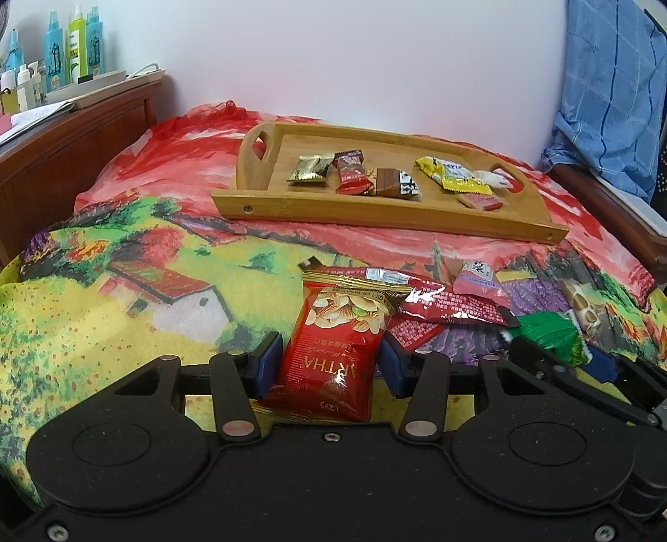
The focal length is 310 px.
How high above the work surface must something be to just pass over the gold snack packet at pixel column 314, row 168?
2.1cm
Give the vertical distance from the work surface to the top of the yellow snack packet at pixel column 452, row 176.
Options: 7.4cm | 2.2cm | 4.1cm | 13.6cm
2.2cm
